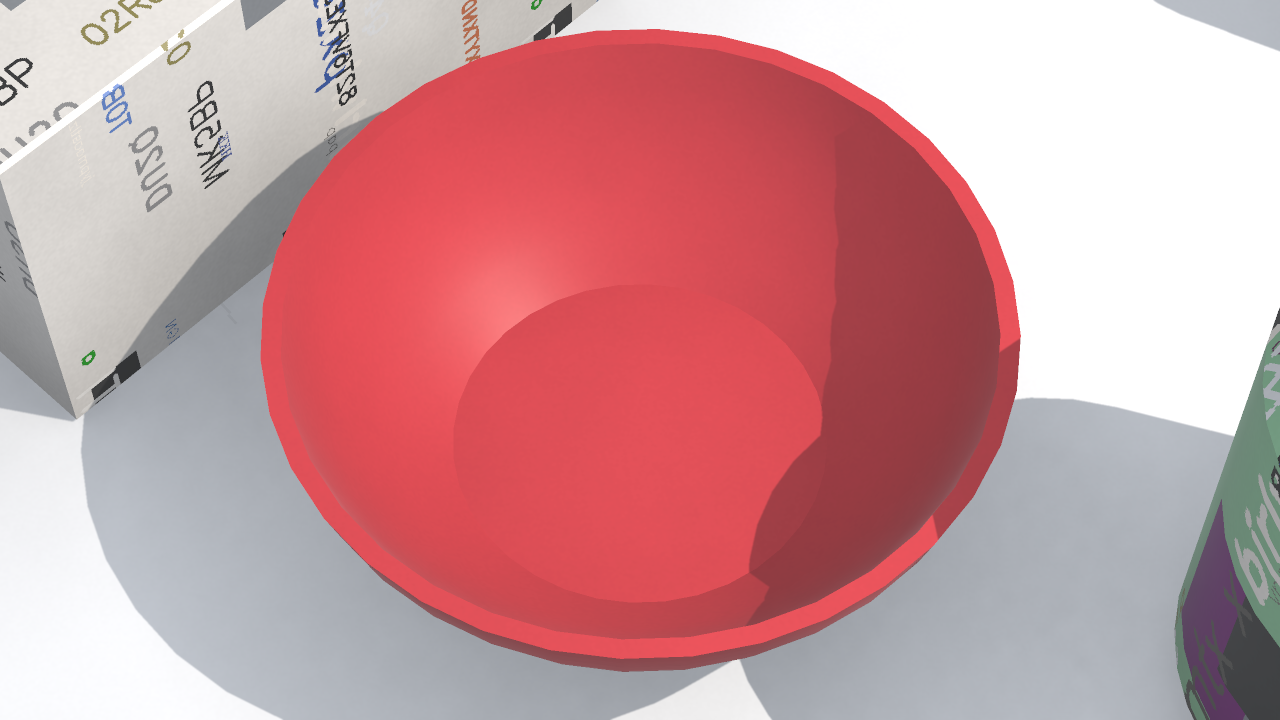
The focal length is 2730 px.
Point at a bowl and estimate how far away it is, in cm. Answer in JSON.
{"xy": [640, 348], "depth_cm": 44.1}
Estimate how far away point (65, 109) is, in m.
0.389
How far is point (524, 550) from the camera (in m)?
0.420
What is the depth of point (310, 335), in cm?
41.4
